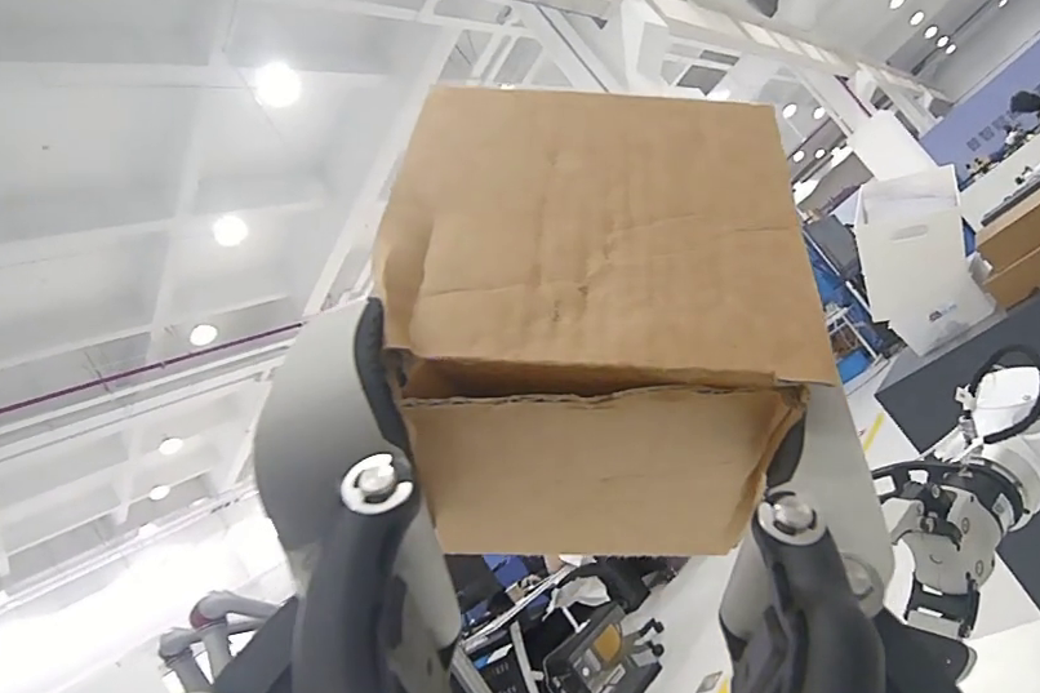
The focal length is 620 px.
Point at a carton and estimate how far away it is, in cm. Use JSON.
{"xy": [608, 340], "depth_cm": 10.2}
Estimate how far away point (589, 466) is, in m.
0.119
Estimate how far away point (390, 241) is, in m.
0.111
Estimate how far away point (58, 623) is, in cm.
599.2
